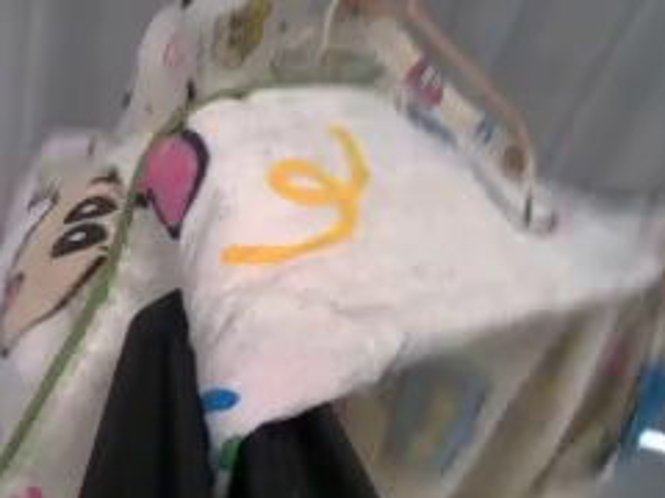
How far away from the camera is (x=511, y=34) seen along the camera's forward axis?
4.370ft

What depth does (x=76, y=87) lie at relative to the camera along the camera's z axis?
1.243 metres

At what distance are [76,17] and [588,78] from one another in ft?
2.403

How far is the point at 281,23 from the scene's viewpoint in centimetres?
63.7

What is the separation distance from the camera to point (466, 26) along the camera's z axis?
130.7 cm

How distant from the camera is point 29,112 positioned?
1.246 metres

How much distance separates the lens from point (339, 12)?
0.606 metres

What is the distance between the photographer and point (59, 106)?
125.6 cm

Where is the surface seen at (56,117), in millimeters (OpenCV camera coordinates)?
(-390, -190, 1258)

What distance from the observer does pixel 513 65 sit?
1.368 metres

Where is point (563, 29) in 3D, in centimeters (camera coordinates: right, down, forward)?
(30.0, -29.3, 135.6)

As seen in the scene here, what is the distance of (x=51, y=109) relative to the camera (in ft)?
4.108

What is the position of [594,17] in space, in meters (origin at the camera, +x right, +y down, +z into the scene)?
(0.338, -0.306, 1.357)
